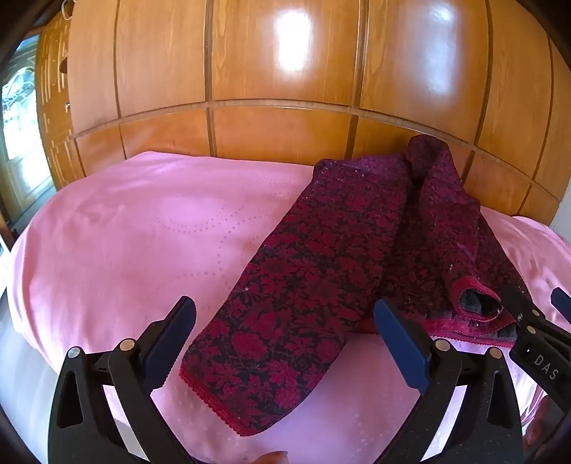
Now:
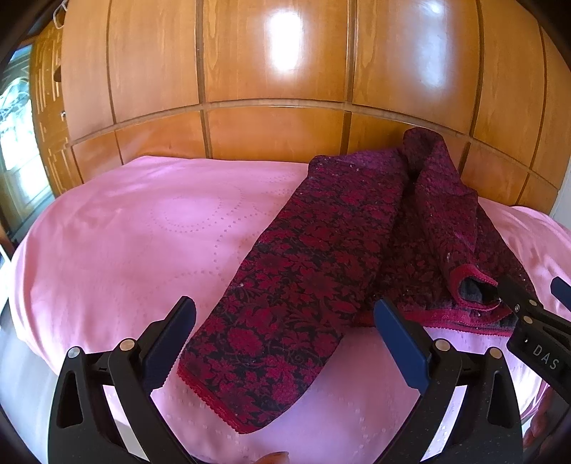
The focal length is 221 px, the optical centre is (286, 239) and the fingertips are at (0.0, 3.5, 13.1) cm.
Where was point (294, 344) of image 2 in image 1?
[298, 350]
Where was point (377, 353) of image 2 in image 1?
[377, 360]
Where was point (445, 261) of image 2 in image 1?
[447, 272]
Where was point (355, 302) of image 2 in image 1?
[358, 310]
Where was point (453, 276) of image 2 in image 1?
[454, 287]
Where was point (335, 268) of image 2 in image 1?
[340, 274]
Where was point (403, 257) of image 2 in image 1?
[405, 266]
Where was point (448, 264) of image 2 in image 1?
[451, 275]
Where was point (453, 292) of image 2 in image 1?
[454, 303]
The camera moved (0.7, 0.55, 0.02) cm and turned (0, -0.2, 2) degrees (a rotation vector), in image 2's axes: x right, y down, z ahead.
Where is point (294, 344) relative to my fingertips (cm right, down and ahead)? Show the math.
Same point in image 1: (298, 350)
Lens distortion: small
With the camera's turn undone = (298, 350) rotated by (0, 0.2, -2) degrees = (303, 350)
Disparity in x = 303 - 294 = 9 px, too small to triangulate
Depth ≈ 16.7 cm
Right of the camera ≈ 0.6 cm
Down from the camera ≈ 8.6 cm
From the fingertips = (right, down, depth) - fingertips = (0.6, 8.6, 16.7) - (0.0, 3.5, 13.1) = (0.6, 5.1, 3.6) cm
Between the fingers? no
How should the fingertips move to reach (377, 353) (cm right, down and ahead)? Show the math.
Same point in image 1: (377, 360)
Lens distortion: too large to triangulate
Depth ≈ 18.6 cm
Right of the camera ≈ 9.1 cm
Down from the camera ≈ 11.4 cm
From the fingertips = (right, down, depth) - fingertips = (9.1, 11.4, 18.6) - (0.0, 3.5, 13.1) = (9.1, 7.9, 5.5) cm
Between the fingers? no
